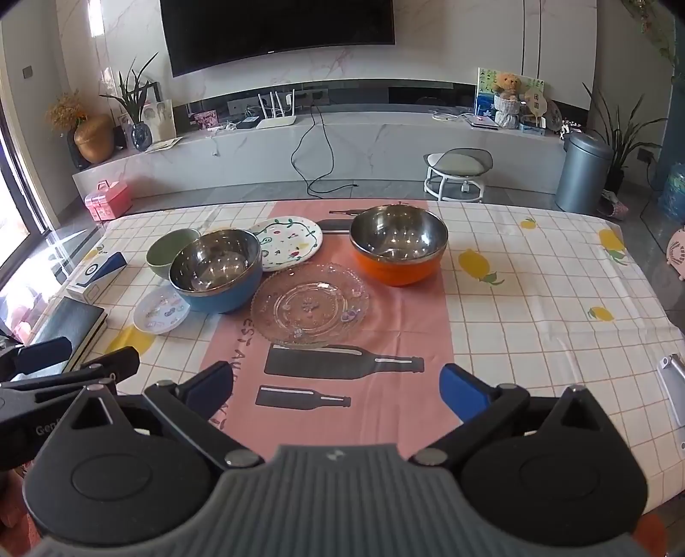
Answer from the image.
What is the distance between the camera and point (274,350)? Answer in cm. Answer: 35.3cm
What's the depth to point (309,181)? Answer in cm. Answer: 153.1cm
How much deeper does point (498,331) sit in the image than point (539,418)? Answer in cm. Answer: 26.9cm
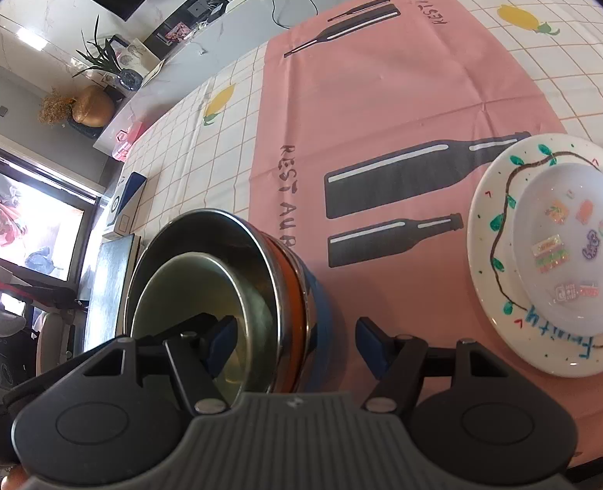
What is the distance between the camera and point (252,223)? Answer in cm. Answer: 25.3cm
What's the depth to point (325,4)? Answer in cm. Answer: 97.2cm
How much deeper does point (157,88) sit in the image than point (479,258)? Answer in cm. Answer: 123.1cm
